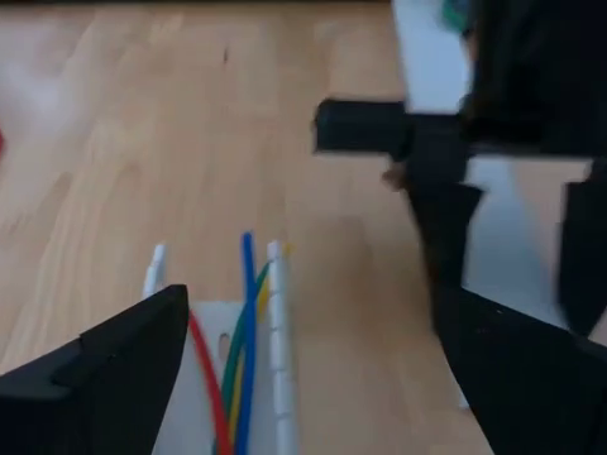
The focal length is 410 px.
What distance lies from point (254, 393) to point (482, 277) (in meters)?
0.126

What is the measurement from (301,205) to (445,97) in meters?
0.149

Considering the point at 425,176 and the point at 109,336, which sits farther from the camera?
the point at 425,176

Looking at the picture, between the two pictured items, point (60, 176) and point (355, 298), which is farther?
point (60, 176)

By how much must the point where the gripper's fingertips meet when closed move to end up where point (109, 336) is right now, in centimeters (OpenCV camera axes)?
(-3.9, 0.0, -3.8)

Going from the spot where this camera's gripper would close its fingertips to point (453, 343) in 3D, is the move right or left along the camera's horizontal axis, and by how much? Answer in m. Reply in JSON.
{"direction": "right", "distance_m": 0.032}

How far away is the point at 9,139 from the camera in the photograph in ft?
0.857

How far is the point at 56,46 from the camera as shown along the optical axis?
34.1 cm

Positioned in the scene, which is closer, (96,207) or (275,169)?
(96,207)

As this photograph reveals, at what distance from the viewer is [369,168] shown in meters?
0.259

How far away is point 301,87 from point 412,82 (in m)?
0.084

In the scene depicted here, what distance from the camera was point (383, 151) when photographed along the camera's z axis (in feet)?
0.501

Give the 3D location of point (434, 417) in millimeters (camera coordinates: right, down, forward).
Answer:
(52, 77, 166)

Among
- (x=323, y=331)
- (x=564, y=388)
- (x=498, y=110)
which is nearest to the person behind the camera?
(x=564, y=388)

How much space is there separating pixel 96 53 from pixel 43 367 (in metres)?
0.349

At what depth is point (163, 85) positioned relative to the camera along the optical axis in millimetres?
309

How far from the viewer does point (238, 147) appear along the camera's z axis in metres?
0.267

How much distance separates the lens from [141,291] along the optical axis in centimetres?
19.5

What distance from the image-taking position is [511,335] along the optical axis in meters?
0.080

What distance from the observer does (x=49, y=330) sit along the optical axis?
179 mm

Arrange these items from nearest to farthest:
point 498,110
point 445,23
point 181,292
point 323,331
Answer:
1. point 181,292
2. point 498,110
3. point 323,331
4. point 445,23

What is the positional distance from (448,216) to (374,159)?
10.9 centimetres

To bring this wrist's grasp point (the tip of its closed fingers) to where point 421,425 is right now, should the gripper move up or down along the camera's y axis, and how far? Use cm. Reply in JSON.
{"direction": "down", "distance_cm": 5.9}

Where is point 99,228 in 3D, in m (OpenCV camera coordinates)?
(-0.112, 0.000, 0.219)

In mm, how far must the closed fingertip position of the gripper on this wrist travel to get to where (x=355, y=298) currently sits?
93

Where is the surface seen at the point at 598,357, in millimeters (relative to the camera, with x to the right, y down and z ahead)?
(48, 21, 69)

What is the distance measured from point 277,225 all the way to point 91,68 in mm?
223
